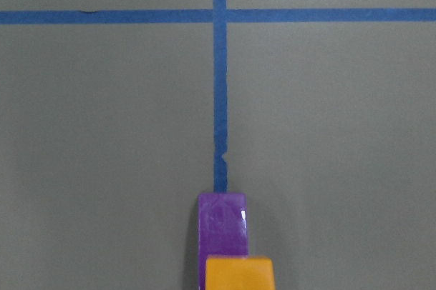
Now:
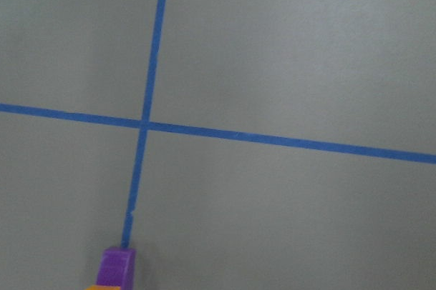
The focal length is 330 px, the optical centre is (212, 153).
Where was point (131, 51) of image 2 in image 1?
out of view
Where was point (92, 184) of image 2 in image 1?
[150, 122]
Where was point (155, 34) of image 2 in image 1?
out of view
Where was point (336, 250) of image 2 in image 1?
out of view
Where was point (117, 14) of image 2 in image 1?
out of view
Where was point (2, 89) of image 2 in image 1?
out of view
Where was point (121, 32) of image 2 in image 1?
out of view
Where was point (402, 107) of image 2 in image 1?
out of view
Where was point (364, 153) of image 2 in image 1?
out of view
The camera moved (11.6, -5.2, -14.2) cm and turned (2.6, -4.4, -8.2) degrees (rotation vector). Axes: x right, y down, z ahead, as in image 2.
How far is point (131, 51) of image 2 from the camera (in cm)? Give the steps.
In image 1: out of view, so can't triangulate
Depth by eye ≈ 38.6 cm
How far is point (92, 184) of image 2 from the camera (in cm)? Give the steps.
In image 1: (150, 122)
Lens distortion: small
Corrected for the turn = (150, 122) rotated by (-2.6, 4.4, 8.2) degrees = (180, 131)
Shift in x = 180 - 92 = 88 px
Pixels from centre = 180 - 212 = -32 px
Depth = (focal length · move right - pixels from centre · move ahead) / shift = (330 · 11.6 - (-32) · (-14.2)) / 88 = (3828 - 454.4) / 88 = 3373.6 / 88 = 38.3 cm
